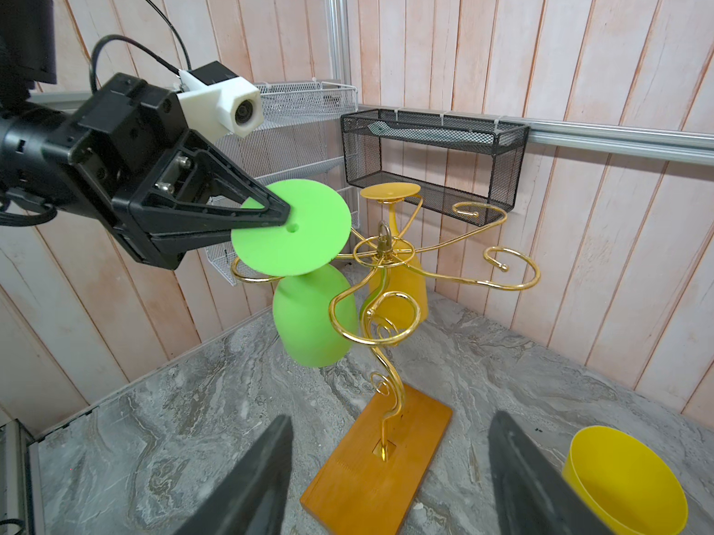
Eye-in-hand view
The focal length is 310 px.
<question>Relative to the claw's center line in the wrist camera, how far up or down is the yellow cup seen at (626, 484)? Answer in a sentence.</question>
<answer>Looking through the wrist camera, the vertical separation between the gripper's forward line and the yellow cup seen at (626, 484) is 23.3 cm down.</answer>
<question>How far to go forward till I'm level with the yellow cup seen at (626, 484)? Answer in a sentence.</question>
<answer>Only counting the approach direction, the yellow cup seen at (626, 484) is forward of the fingertip plane by 11.6 cm.</answer>
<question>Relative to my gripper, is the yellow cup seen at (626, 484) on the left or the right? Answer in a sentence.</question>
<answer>Compared with the jaws, the yellow cup seen at (626, 484) is off to the right.</answer>
